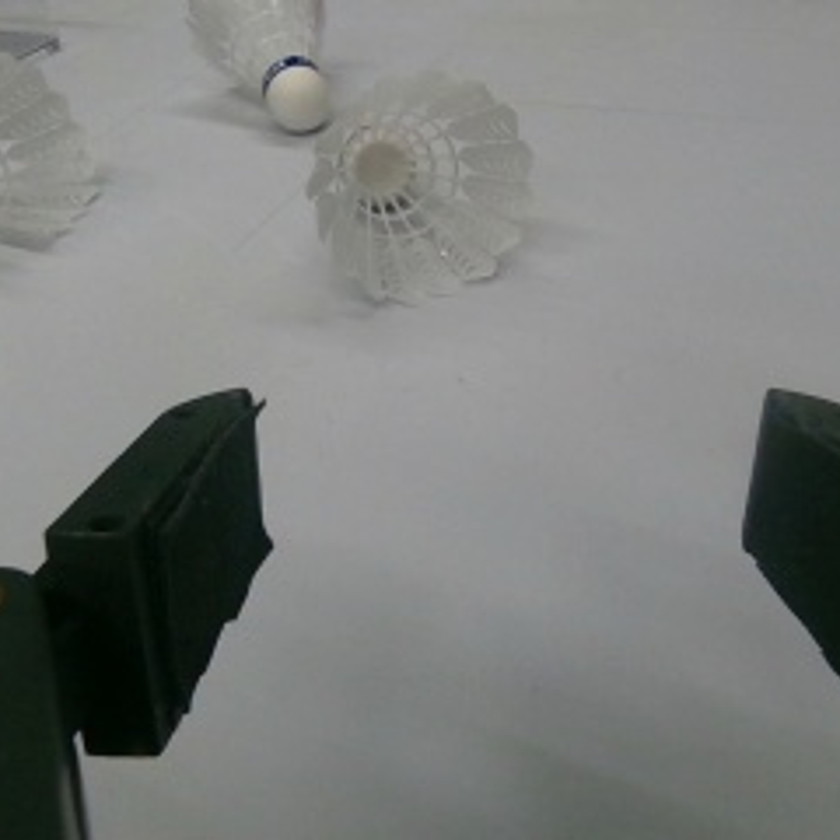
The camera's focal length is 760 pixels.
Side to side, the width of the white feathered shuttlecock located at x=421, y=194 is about 2.5 inches.
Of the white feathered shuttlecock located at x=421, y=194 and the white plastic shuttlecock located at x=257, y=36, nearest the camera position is the white feathered shuttlecock.
